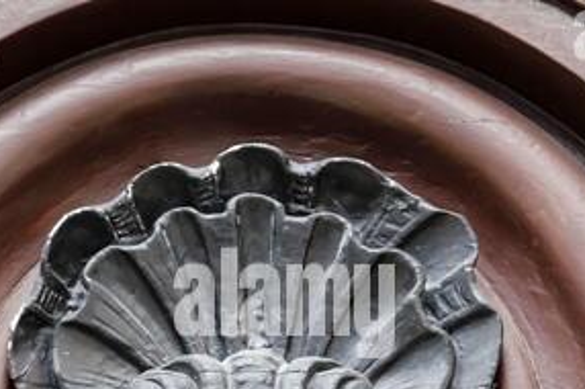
### How far is the point at (103, 297) from where the picture was taken?
Approximately 1.28 metres

### Estimate how far from the lens the carved wooden ornament is.
Approximately 1.25 metres

### In this picture, how far from the camera is the point at (133, 41)?
Approximately 1.34 metres

### Camera distance of the point at (520, 74)?
Approximately 1.33 metres

### What is the depth value of the point at (133, 310)?
Approximately 1.28 metres

